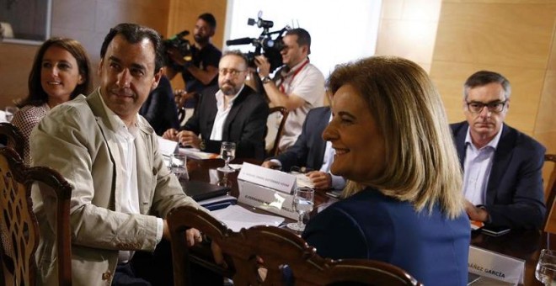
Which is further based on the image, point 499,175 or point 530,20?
point 530,20

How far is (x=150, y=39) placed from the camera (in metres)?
1.57

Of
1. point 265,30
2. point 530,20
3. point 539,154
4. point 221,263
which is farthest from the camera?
point 265,30

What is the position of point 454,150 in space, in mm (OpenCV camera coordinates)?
(379, 17, 1064)

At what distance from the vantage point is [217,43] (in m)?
5.89

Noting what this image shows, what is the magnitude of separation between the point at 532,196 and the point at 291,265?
5.77ft

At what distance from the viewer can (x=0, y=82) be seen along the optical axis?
193 inches

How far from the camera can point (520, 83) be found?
11.7 feet

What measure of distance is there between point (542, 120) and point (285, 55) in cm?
201

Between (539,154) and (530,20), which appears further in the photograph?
(530,20)

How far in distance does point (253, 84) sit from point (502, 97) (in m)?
2.43

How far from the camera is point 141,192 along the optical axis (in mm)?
1584

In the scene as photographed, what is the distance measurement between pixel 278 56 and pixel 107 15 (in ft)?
7.88

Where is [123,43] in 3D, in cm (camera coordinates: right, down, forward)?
(-47, -31, 152)

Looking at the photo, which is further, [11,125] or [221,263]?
[11,125]

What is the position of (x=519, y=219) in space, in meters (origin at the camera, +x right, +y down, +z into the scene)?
(0.94, 0.30, 1.93)

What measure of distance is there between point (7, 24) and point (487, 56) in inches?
171

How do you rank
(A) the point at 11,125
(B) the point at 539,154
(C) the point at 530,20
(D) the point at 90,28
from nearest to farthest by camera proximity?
(A) the point at 11,125
(B) the point at 539,154
(C) the point at 530,20
(D) the point at 90,28

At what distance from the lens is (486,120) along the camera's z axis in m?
2.20

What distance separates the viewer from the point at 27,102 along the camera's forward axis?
2.30 metres

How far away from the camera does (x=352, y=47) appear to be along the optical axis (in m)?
5.15

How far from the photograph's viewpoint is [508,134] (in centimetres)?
224

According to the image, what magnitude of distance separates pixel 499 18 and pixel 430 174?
10.1 feet
